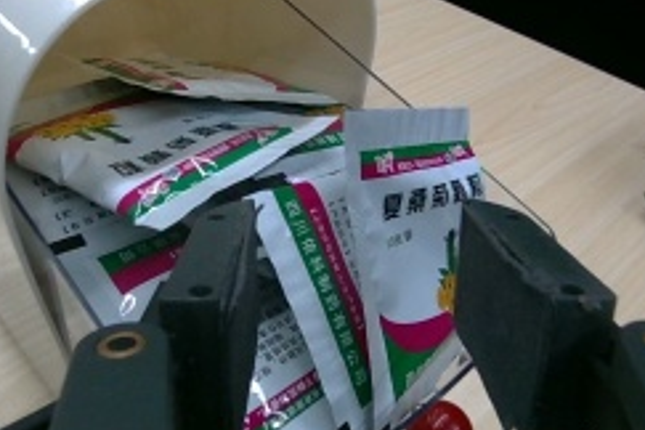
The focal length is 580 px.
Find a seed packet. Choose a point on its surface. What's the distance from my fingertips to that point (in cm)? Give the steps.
Where the fingertips would meet: at (362, 243), depth ≈ 11.4 cm
Seed packet: at (412, 171), depth ≈ 15.4 cm
Forward = object depth − fingertip depth = 15.4 − 11.4 = 4.0 cm
Right of the fingertips ≈ 1.7 cm
Down from the fingertips ≈ -1.6 cm
Straight-line distance = √(forward² + right² + down²) = √(4.0² + 1.7² + (-1.6)²) = 4.6 cm
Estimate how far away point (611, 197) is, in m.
0.434
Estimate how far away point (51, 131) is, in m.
0.158
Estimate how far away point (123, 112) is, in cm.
17.2
